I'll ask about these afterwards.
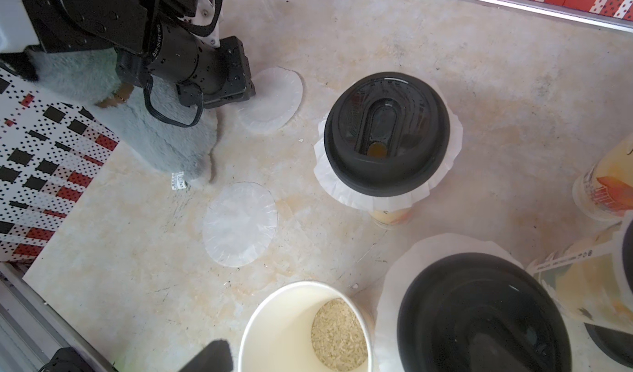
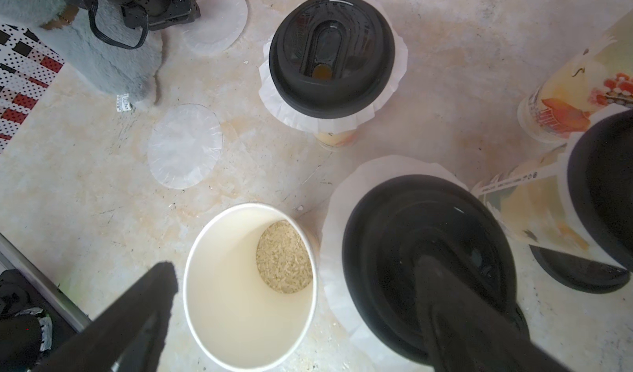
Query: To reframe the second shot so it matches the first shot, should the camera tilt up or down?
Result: up
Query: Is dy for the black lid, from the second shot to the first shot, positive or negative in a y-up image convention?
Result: negative
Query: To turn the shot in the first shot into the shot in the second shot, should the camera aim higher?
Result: no
